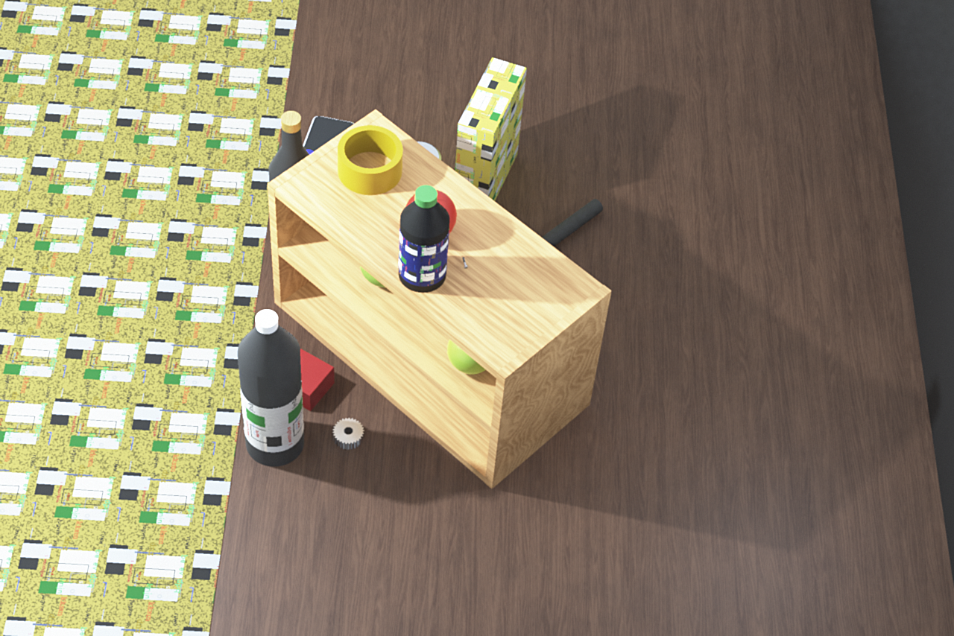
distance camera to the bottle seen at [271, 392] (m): 2.46
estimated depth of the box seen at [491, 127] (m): 2.77
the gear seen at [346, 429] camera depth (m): 2.65
